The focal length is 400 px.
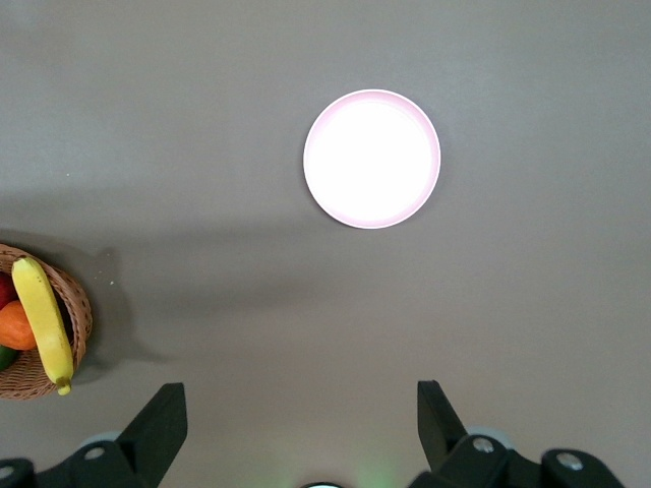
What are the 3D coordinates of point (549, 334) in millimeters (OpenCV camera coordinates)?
(359, 145, 633)

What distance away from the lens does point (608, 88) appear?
1.837 ft

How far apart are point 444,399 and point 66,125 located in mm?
667

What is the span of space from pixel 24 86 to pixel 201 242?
1.118ft

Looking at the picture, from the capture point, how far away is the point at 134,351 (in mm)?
653

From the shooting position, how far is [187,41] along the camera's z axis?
55.8cm

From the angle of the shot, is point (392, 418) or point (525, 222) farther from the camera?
point (392, 418)

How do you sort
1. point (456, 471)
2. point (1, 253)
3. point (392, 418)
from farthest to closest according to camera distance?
1. point (392, 418)
2. point (1, 253)
3. point (456, 471)

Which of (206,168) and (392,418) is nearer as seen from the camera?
(206,168)

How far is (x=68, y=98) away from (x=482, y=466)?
2.280ft

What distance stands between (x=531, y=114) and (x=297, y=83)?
1.125ft

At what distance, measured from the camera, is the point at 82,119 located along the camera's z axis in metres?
0.582

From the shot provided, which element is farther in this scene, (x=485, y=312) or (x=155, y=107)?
(x=485, y=312)

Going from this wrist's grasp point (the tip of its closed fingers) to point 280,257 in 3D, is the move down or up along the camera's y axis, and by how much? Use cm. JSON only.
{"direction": "up", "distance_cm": 4.1}

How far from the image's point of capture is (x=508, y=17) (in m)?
0.544

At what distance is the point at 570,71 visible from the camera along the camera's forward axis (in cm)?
55.7

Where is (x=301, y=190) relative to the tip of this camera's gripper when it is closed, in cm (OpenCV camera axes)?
(-2.9, -14.3, 43.3)

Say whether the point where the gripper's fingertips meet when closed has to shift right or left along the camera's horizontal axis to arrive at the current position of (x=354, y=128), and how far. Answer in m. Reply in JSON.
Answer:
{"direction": "right", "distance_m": 0.049}

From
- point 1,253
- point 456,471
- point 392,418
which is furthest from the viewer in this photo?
point 392,418

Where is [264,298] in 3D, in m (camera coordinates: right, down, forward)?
(-0.101, 0.084, 0.630)

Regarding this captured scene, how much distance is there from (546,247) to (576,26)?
31.5 cm

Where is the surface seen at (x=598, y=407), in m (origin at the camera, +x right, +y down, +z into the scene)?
(0.456, 0.272, 0.657)

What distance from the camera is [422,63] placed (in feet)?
1.831

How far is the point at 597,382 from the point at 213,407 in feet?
2.122

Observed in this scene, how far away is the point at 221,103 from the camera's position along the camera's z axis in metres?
0.574

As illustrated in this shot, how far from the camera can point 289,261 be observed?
61.8cm

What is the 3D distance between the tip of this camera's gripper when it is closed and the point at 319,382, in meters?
0.521
